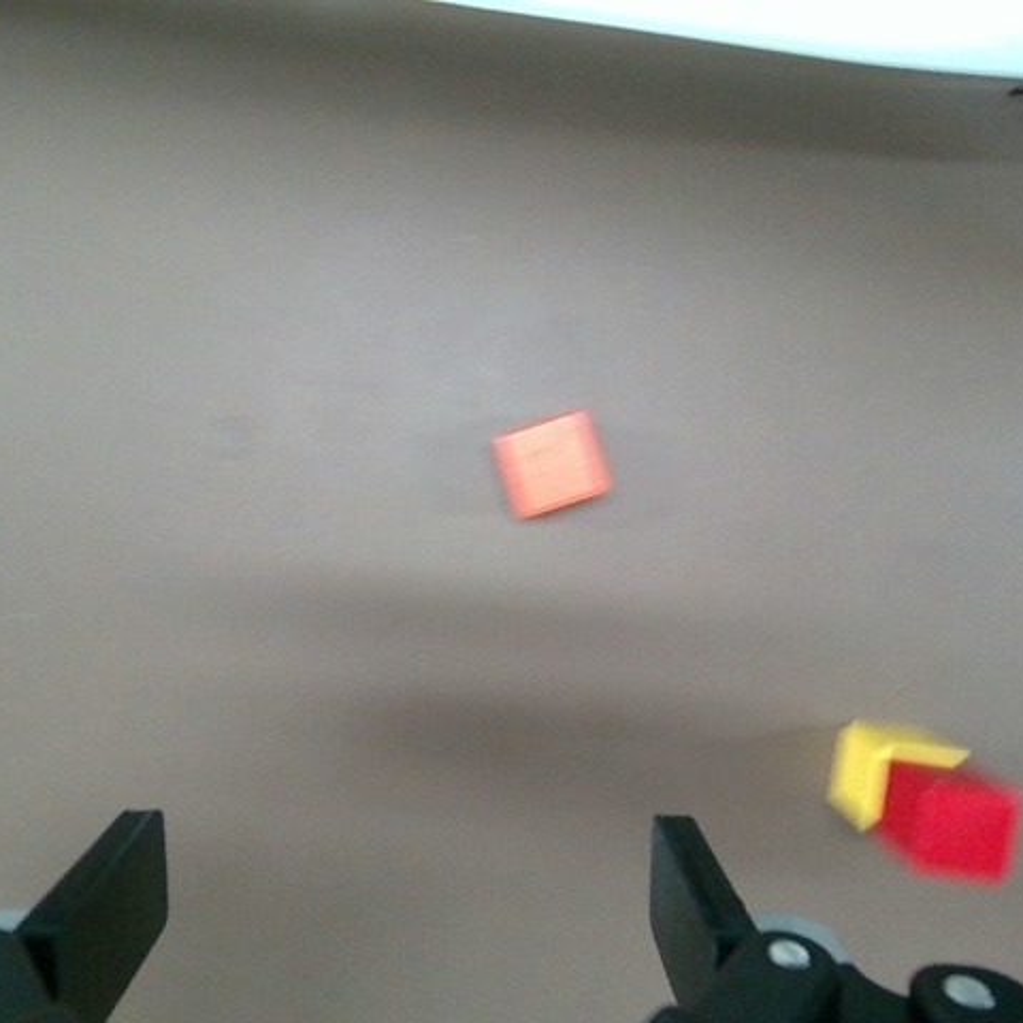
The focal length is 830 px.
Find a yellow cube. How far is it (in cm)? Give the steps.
Position in the image: (870, 744)
Endpoints: (827, 799), (924, 729)
Apparent size = sqrt((924 - 827)^2 + (799 - 729)^2) = 120 px
Physical size: about 7.4 cm
Depth = focal length * physical size / apparent size = 830 * 7.4 / 120 = 51.2 cm
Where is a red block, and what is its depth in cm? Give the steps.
Position in the image: (951, 821)
Endpoints: (938, 874), (960, 768)
Apparent size = sqrt((960 - 938)^2 + (874 - 768)^2) = 108 px
Physical size: about 6.1 cm
Depth = focal length * physical size / apparent size = 830 * 6.1 / 108 = 46.9 cm
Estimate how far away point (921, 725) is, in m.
0.523
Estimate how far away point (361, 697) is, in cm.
52.5
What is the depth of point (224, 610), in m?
0.521
